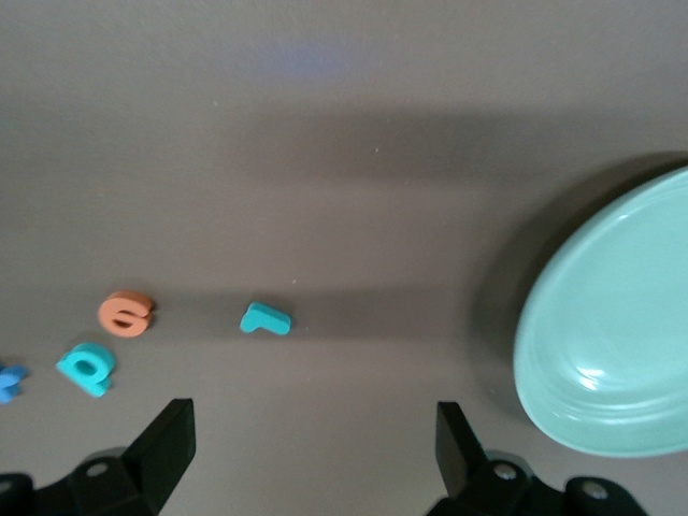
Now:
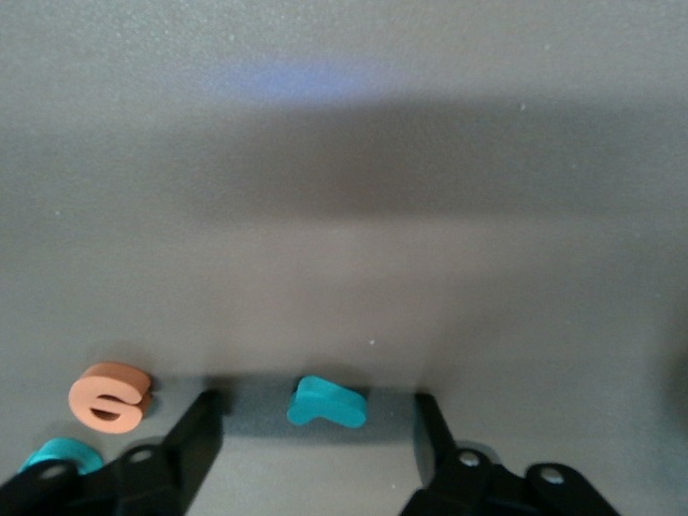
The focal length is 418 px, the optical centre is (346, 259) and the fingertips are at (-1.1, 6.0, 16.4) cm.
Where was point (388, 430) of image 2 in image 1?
[304, 337]
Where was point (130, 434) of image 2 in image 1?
[137, 339]
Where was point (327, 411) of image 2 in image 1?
[266, 323]
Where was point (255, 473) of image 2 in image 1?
[217, 366]
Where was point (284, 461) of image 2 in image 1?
[237, 358]
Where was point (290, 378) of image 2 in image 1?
[243, 303]
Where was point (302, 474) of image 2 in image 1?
[249, 367]
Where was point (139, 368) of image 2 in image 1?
[146, 295]
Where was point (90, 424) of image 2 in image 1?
[111, 330]
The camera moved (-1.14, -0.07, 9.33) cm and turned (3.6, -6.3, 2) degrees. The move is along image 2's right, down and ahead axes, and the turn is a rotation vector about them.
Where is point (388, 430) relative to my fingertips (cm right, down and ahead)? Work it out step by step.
In image 1: (304, 337)
Lens distortion: small
Corrected for the turn = (304, 337) rotated by (-3.6, 6.3, -2) degrees = (353, 365)
Disparity in y = 365 − 430 = -65 px
Pixels from centre = 365 − 259 = 106 px
Depth = (focal length × move down − pixels from centre × move ahead) / disparity = (418 × (-0.07) − 106 × 9.33) / (-65) = (-29.26 − 988.98) / (-65) = -1018.24 / (-65) = 15.7 cm
Right of the camera = (x − centre x) × depth / focal length = (388 − 346) × 15.7 / 418 = 1.6 cm
Down from the camera = (y − centre y) × depth / focal length = (430 − 259) × 15.7 / 418 = 6.4 cm
Offset = (right, down, depth) − fingertips = (1.6, 6.4, 15.7) − (-1.1, 6.0, 16.4) = (2.7, 0.4, -0.7) cm
Would the fingertips close on that exact spot? maybe
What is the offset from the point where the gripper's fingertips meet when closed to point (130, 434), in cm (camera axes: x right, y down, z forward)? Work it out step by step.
In image 1: (137, 339)
Lens distortion: small
Corrected for the turn = (137, 339) rotated by (-3.6, 6.3, -2) degrees = (192, 368)
Disparity in y = 368 − 434 = -66 px
Pixels from centre = 368 − 259 = 109 px
Depth = (focal length × move down − pixels from centre × move ahead) / disparity = (418 × (-0.07) − 109 × 9.33) / (-66) = (-29.26 − 1016.97) / (-66) = -1046.23 / (-66) = 15.9 cm
Right of the camera ≈ -8.3 cm
Down from the camera ≈ 6.8 cm
Offset = (right, down, depth) − fingertips = (-8.3, 6.8, 15.9) − (-1.1, 6.0, 16.4) = (-7.2, 0.8, -0.5) cm
Would the fingertips close on that exact spot? no
